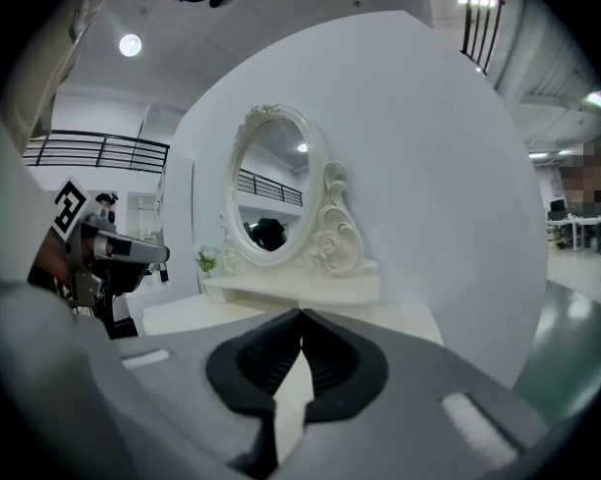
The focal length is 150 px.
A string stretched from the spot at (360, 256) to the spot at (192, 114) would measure 2692 mm.
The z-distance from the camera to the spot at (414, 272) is 320 mm.
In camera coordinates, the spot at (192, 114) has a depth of 1431 mm.
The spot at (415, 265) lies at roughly 319 mm from the camera.
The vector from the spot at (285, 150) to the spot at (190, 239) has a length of 1125 mm.
